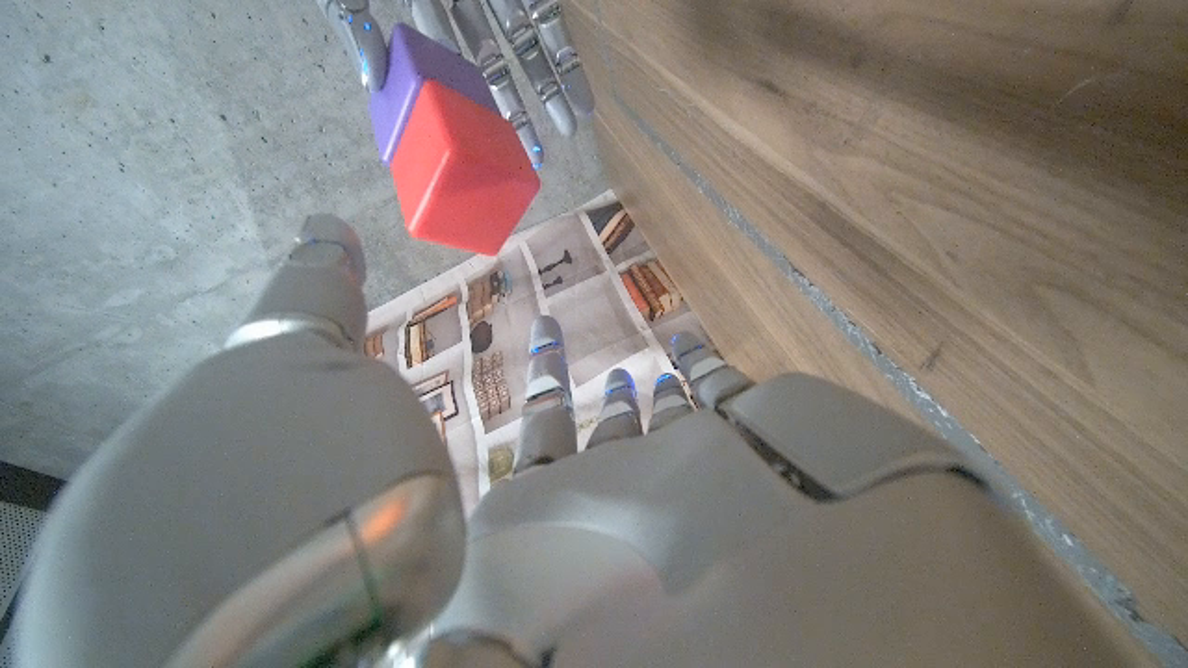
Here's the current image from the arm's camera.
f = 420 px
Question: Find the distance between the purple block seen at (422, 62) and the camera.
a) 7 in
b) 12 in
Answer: a

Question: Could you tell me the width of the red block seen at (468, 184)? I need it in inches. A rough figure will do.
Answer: 2 in

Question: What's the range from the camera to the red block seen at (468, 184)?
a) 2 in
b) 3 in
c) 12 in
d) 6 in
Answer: d

